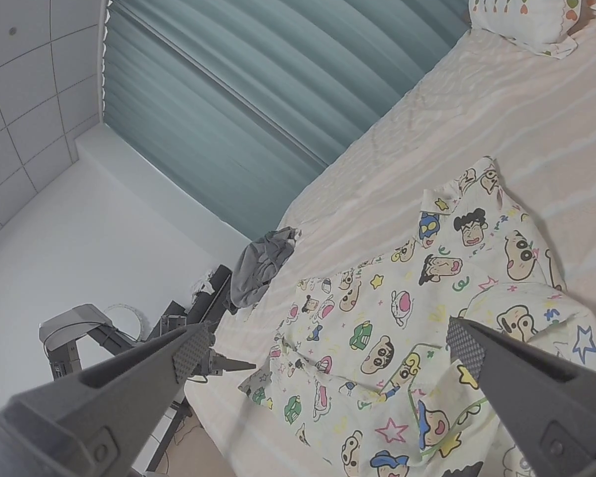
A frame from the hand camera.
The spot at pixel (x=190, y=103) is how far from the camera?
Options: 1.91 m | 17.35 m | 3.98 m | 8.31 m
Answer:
1.91 m
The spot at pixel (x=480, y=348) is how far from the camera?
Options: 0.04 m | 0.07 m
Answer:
0.07 m
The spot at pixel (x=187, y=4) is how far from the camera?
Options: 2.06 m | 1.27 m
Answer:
1.27 m
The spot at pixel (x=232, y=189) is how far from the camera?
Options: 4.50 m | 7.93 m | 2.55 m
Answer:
2.55 m
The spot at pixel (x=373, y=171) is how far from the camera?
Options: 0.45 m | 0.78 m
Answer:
0.78 m
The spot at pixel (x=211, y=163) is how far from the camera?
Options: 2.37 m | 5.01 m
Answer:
2.37 m
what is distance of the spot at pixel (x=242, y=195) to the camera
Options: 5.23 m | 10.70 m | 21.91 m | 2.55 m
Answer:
2.55 m
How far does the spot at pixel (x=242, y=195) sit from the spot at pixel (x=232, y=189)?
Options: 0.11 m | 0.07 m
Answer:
0.11 m
